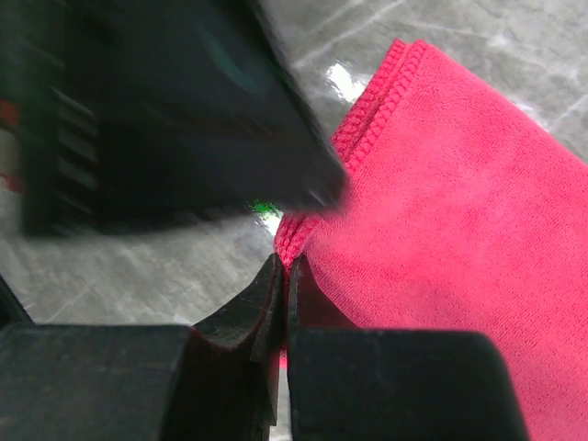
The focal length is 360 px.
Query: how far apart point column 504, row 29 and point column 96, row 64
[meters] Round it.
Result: My estimate is 0.18 metres.
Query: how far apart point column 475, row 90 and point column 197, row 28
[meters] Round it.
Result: My estimate is 0.13 metres.
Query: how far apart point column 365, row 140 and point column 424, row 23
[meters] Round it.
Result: My estimate is 0.08 metres.
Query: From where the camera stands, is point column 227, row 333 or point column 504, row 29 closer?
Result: point column 227, row 333
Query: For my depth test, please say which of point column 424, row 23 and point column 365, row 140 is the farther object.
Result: Point column 424, row 23 is farther.
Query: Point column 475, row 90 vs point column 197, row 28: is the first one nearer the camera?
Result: Nope.
